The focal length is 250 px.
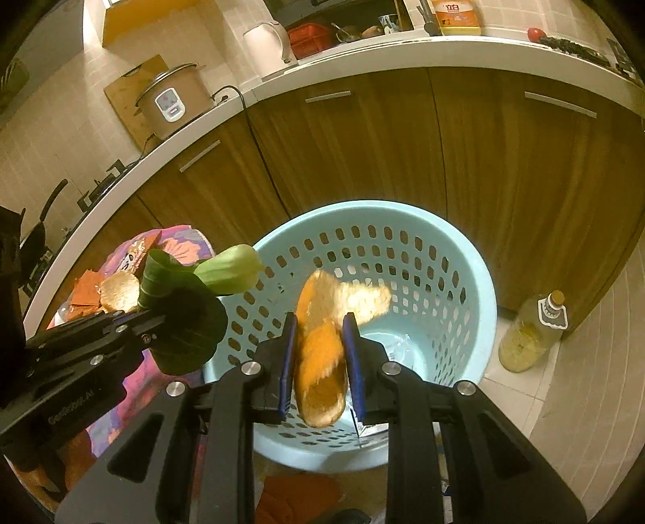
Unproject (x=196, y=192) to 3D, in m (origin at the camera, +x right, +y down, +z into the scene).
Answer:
(-0.344, -0.194, 0.602)

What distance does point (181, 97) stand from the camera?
1.978ft

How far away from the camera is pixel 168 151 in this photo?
0.496m

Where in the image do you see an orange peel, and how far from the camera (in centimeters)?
(322, 343), 9.5 centimeters

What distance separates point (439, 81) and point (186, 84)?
78.9 cm

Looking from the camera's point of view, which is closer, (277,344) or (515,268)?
(277,344)

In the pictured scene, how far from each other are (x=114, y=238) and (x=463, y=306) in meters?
0.708

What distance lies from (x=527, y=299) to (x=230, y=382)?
2.512 ft

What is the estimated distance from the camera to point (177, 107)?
613mm

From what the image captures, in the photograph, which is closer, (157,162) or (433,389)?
(433,389)

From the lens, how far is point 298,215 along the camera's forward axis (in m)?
0.894

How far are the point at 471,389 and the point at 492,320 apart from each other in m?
0.103

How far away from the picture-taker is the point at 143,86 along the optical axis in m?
0.677

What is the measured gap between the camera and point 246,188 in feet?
2.340

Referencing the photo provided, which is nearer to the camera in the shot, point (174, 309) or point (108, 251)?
point (174, 309)

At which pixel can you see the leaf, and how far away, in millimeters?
(189,318), 117 millimeters

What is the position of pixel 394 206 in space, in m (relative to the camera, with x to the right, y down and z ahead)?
(0.078, -0.060, 0.253)

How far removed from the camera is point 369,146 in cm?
55.1

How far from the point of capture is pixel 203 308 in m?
0.121
